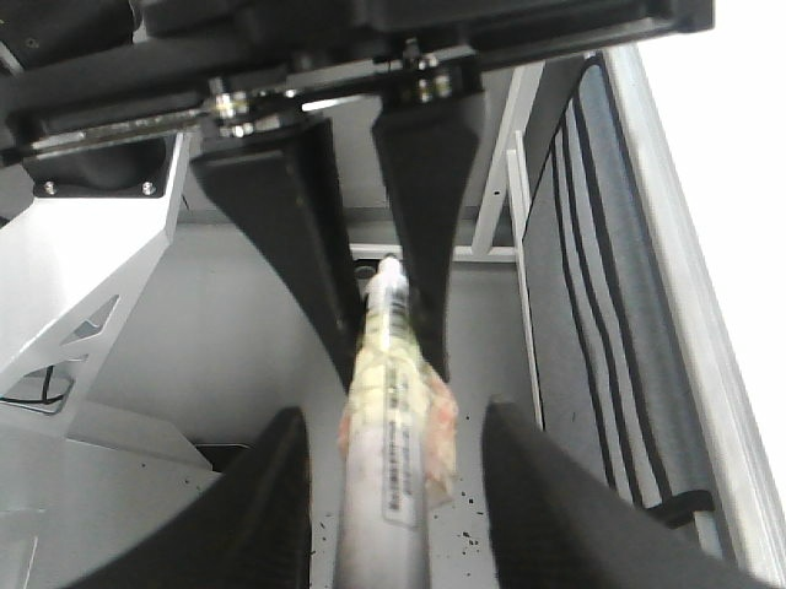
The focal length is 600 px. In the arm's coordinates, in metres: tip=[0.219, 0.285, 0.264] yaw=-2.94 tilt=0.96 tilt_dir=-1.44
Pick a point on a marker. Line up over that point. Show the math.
Marker: at (393, 419)
Where the gripper would land: (401, 444)
Offset right in the image ~ -0.003 m
Offset up in the image ~ 0.000 m
Image right, in the arm's axes = (cos(yaw), sin(yaw)) = (cos(-2.94), sin(-2.94)) = (-0.980, -0.200)
Image up, in the arm's axes = (-sin(yaw), cos(yaw)) = (0.200, -0.980)
Move = offset right * image right + offset up * image up = -0.003 * (-0.980, -0.200) + 0.000 * (0.200, -0.980) = (0.003, 0.001) m
New position = tip + move = (0.219, 0.285) + (0.003, 0.001) = (0.222, 0.286) m
Distance to move = sqrt(0.003**2 + 0.001**2) = 0.003 m
Already lined up (within 0.02 m)? 0.003 < 0.02, so yes
